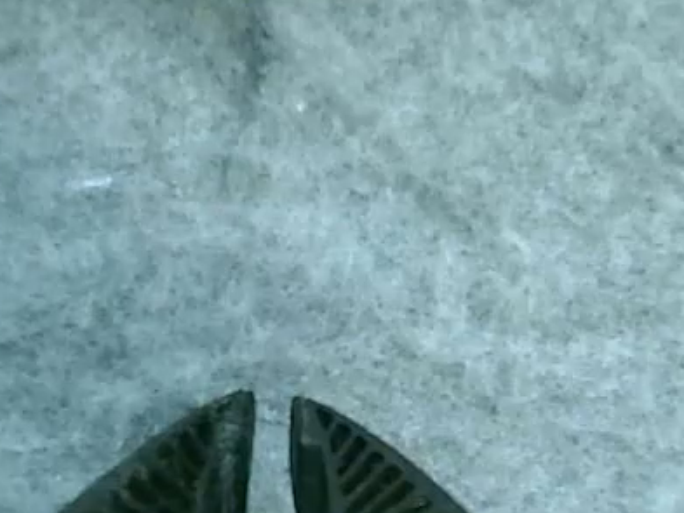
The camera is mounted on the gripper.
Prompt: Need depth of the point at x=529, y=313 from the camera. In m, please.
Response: 0.139 metres

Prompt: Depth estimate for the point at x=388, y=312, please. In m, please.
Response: 0.135 metres

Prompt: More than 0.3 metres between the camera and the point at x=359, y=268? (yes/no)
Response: no

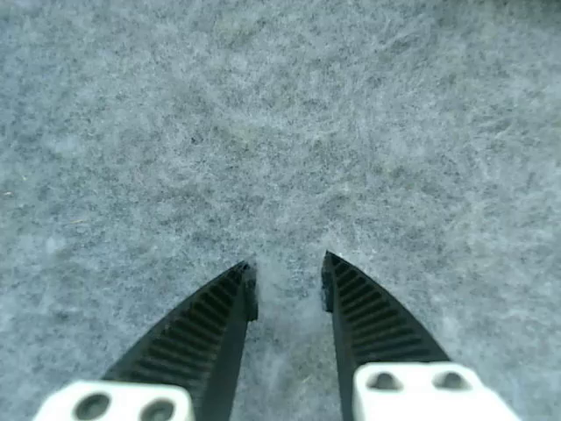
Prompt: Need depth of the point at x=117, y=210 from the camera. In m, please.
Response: 0.134 metres

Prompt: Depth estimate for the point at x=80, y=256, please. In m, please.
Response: 0.133 metres

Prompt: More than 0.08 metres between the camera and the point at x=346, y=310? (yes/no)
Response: yes

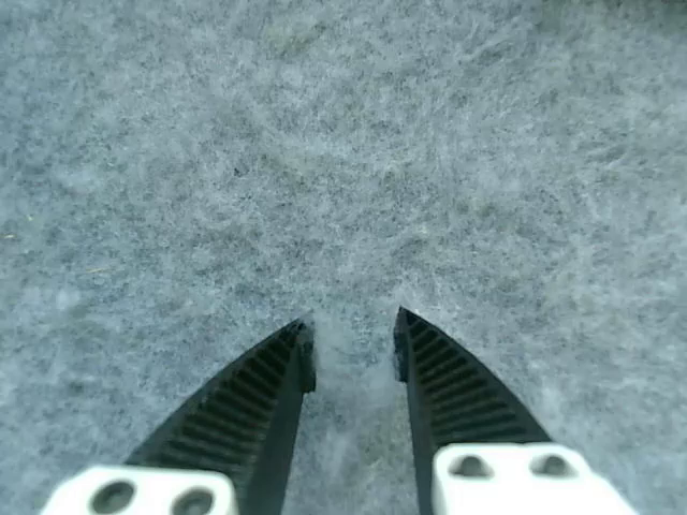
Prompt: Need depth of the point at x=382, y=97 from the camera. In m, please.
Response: 0.135 metres

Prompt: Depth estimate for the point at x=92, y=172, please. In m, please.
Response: 0.137 metres

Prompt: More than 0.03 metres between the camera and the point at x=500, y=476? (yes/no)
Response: yes

